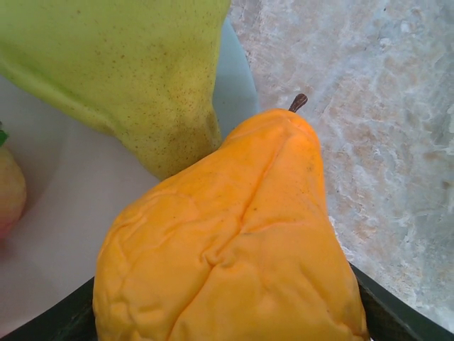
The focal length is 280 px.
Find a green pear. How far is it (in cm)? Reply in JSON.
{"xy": [126, 67], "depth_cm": 6.9}
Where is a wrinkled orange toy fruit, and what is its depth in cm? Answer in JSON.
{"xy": [228, 253], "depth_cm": 6.5}
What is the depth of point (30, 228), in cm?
11.3
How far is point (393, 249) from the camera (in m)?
0.140
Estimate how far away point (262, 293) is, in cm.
6.1
